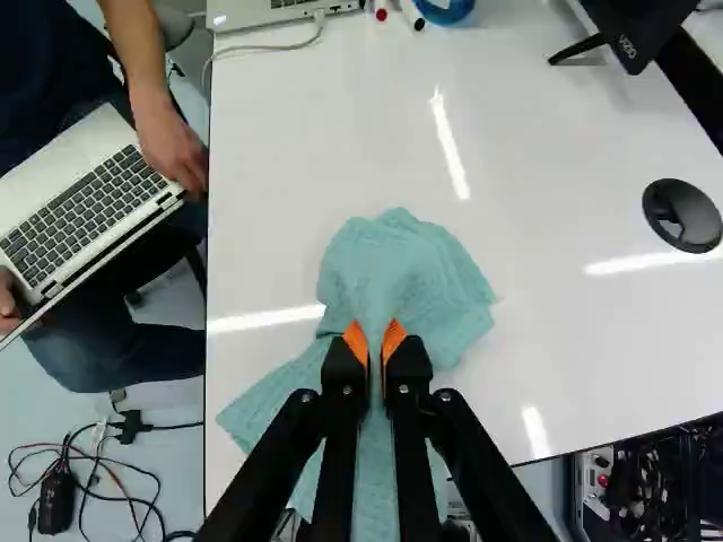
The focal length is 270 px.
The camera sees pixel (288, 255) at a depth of 275 mm.
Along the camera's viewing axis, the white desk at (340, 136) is 320 mm out.
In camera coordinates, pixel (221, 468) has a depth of 219 mm.
